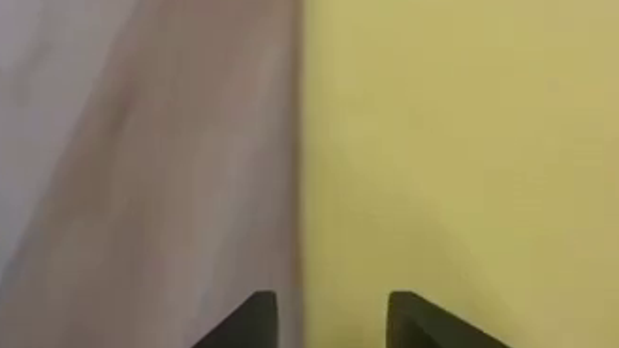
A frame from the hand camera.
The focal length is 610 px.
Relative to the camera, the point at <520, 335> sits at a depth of 5.6 inches.
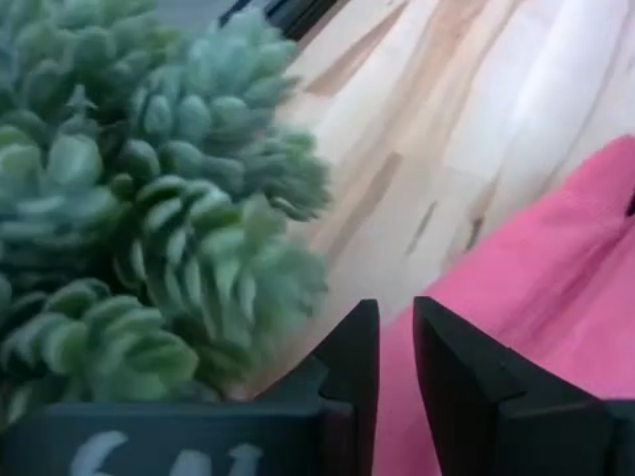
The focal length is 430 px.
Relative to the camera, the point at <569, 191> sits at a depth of 6.0 inches.
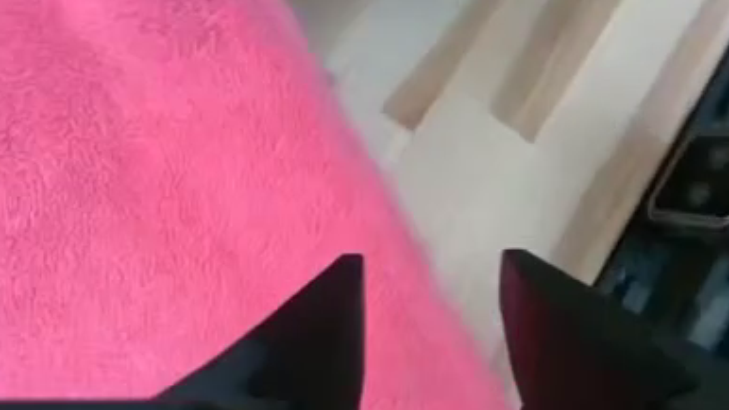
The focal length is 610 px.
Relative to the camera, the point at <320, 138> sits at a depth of 8.9 inches.
